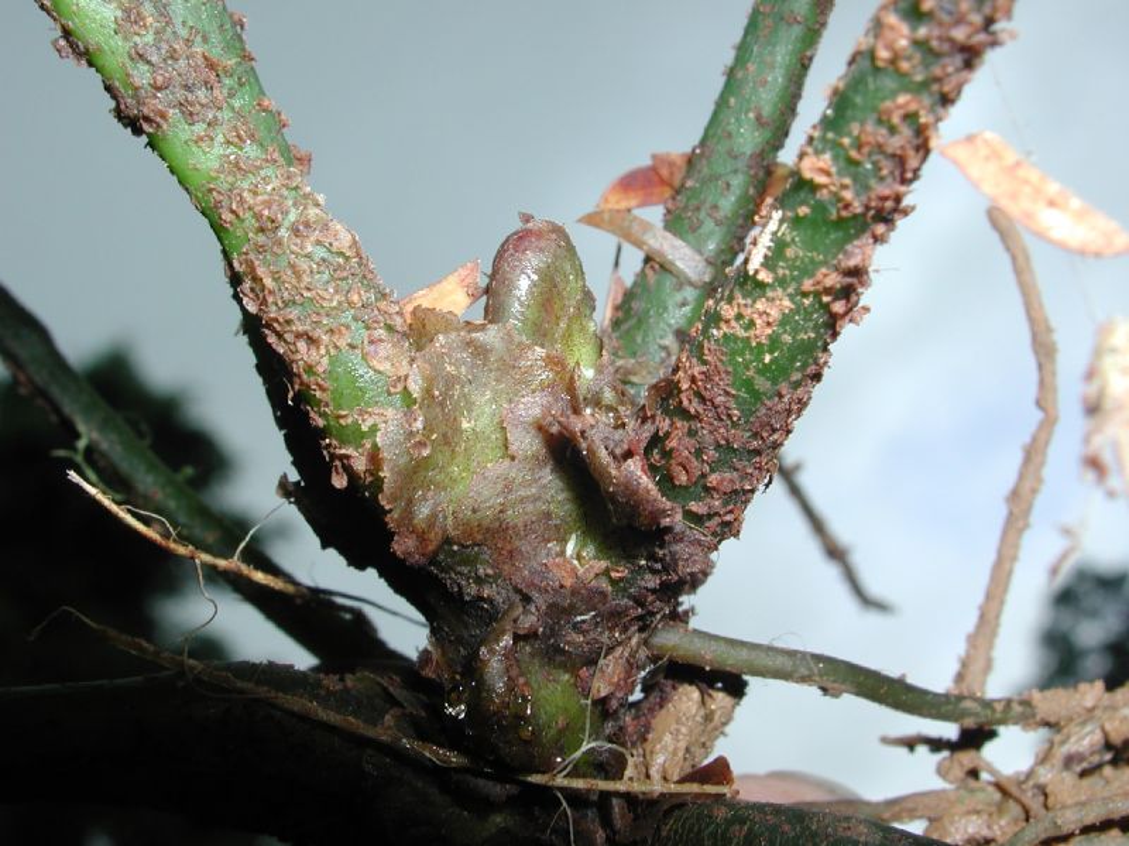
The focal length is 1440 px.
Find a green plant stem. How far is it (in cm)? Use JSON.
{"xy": [830, 678], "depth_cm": 12.6}
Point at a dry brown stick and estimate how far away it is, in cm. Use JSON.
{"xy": [1029, 465], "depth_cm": 15.2}
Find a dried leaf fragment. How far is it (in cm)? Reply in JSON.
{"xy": [654, 243], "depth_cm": 13.5}
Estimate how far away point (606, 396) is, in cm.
12.1
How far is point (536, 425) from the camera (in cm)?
11.5
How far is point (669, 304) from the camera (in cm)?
13.5
